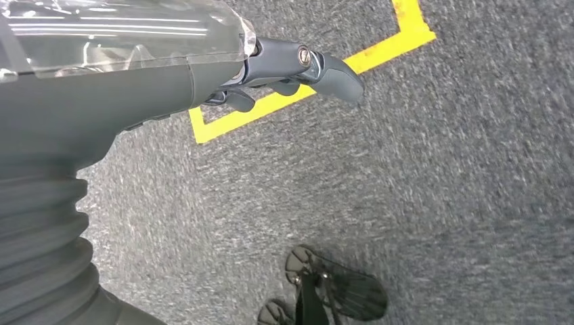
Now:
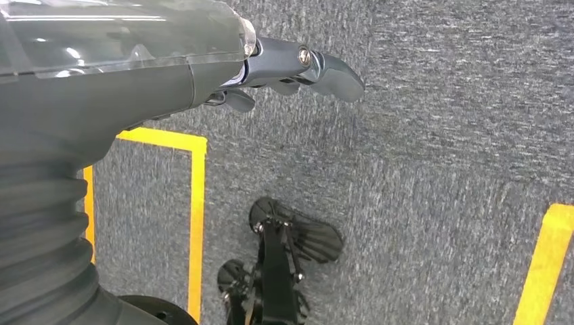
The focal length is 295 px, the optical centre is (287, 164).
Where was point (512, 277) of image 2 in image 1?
out of view
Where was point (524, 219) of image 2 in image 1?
out of view
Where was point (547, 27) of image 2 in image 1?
out of view
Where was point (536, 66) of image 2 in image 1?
out of view
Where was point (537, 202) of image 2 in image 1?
out of view
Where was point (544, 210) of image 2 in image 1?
out of view
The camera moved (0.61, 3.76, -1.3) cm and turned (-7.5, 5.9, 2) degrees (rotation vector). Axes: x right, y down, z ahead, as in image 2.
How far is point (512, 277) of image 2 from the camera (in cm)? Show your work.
Match in image 1: out of view, so can't triangulate
Depth ≈ 33.6 cm
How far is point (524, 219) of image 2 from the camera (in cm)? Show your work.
Match in image 1: out of view, so can't triangulate
Depth ≈ 32.6 cm
